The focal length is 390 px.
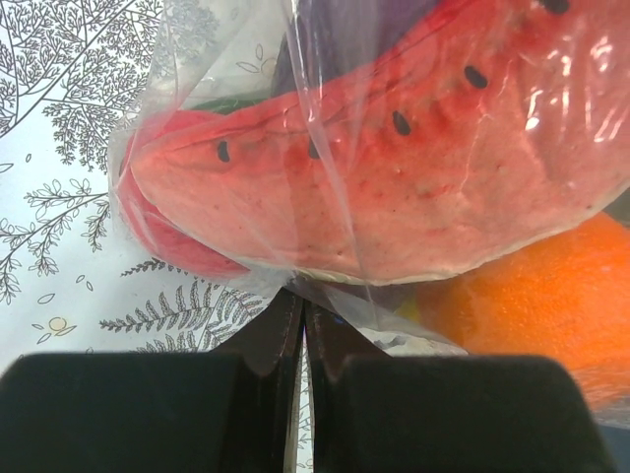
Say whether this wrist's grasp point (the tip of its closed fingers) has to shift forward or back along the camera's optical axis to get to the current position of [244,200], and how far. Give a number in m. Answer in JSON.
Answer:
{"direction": "back", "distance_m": 0.038}

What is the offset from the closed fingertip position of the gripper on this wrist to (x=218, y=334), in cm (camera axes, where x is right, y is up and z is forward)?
(-4.8, -3.4, 6.5)

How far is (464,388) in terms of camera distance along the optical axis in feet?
0.102

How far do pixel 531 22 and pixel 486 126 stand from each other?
0.022 metres

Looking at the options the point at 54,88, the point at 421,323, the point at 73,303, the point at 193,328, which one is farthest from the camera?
the point at 193,328

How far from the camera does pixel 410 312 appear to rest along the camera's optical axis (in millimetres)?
132

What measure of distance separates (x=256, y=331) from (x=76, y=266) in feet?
0.446

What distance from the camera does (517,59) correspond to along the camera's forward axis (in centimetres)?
8.2

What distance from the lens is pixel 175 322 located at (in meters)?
0.205

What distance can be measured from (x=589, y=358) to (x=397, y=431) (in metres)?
0.115

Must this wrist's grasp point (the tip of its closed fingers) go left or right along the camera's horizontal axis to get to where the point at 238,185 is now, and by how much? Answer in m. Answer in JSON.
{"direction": "left", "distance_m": 0.018}

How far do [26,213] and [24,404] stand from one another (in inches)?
7.00

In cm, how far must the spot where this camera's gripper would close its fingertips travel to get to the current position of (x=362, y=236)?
5.0

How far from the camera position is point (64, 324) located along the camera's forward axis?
0.620 ft

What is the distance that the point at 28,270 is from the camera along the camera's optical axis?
7.01 inches

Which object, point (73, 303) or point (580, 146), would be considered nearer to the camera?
point (580, 146)

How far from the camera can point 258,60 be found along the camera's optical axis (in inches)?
7.25

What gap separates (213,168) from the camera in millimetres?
110

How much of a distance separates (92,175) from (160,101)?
1.84 inches

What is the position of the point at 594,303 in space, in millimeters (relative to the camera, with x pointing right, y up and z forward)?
(80, -17, 106)

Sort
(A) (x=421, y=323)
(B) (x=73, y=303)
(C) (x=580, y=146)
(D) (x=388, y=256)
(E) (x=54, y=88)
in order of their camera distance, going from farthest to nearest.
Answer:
(B) (x=73, y=303) → (E) (x=54, y=88) → (A) (x=421, y=323) → (D) (x=388, y=256) → (C) (x=580, y=146)

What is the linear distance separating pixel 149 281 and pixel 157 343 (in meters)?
0.035

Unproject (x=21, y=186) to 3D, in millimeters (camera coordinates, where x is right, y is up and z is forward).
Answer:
(-127, 24, 169)

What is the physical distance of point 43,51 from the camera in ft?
0.522

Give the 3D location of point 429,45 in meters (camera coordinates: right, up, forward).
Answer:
(0.029, 0.045, 0.089)

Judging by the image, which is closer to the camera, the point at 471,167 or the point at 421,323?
the point at 471,167

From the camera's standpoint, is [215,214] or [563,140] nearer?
[563,140]
